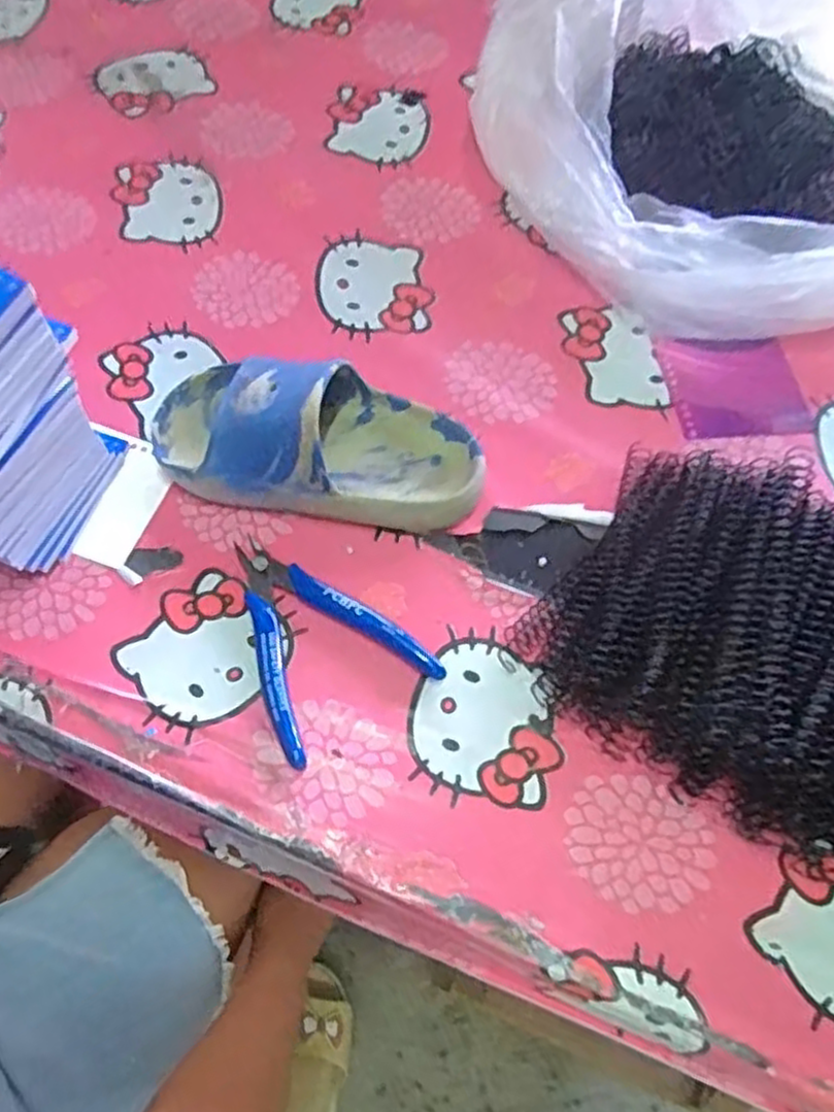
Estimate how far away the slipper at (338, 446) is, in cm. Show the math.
Edge pixels: (152, 417), (484, 467)
Real size across the view ≈ 17.9 cm
Apparent size = √((484 - 152)² + (467 - 417)²) = 336 px
Focal length ≈ 770 px
Depth = focal length × real size / apparent size = 770 × 17.9 / 336 = 41.0 cm
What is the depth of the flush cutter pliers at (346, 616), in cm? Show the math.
Edge pixels: (239, 553), (444, 678)
Real size across the view ≈ 12.1 cm
Apparent size = √((444 - 239)² + (678 - 553)²) = 240 px
Depth = focal length × real size / apparent size = 770 × 12.1 / 240 = 38.8 cm
